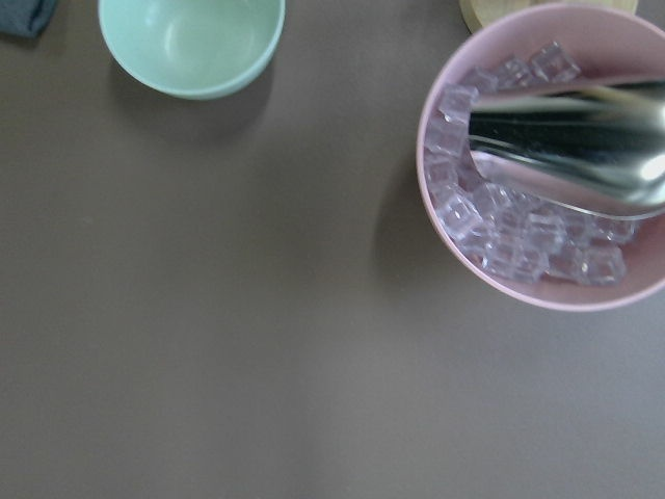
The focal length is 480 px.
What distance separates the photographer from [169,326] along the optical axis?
0.388 meters

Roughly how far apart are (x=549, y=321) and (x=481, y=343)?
2.27 inches

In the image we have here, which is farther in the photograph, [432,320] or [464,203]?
[432,320]

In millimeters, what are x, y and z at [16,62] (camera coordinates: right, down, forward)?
(-265, -155, 399)

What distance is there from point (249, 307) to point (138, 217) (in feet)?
0.383

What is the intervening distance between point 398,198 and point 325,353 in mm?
140

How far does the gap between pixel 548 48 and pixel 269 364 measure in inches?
12.47

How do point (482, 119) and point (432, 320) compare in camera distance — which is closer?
point (482, 119)

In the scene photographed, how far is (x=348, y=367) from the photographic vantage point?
38.6 cm

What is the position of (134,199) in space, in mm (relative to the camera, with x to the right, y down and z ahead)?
(-163, -40, 393)

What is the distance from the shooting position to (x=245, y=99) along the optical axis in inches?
15.66

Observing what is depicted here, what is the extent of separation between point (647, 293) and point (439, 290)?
143mm

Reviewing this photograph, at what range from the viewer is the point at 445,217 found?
1.079ft

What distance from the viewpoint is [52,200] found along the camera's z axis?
39.3 cm

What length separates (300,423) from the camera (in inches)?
15.11

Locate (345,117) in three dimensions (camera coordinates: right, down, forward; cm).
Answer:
(1.0, -10.7, 39.7)

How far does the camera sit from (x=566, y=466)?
382 millimetres

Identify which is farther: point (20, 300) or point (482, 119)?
point (20, 300)

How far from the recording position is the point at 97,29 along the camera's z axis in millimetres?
402

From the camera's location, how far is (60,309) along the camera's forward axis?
388 millimetres

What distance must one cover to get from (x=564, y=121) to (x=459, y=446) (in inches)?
10.05
